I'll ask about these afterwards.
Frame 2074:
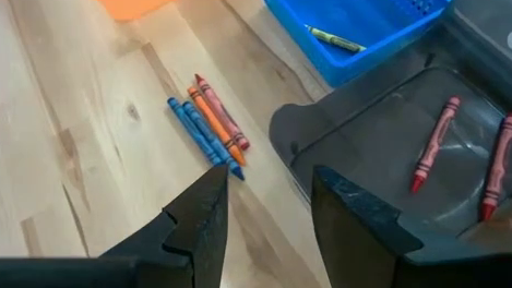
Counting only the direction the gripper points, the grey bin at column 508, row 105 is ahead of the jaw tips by 175 mm.
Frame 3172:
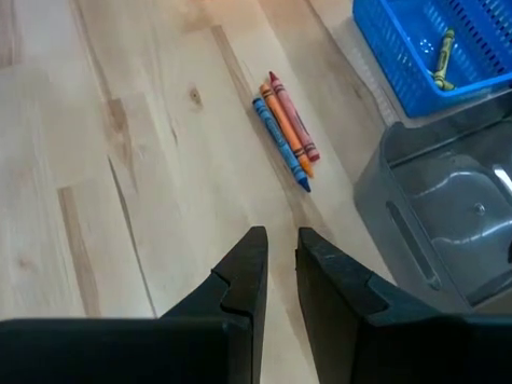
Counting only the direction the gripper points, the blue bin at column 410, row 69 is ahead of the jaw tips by 190 mm.
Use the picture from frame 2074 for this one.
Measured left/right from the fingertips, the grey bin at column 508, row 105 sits 201 mm to the right.
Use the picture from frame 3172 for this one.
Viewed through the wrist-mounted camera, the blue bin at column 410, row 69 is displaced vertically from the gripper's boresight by 46 mm up.
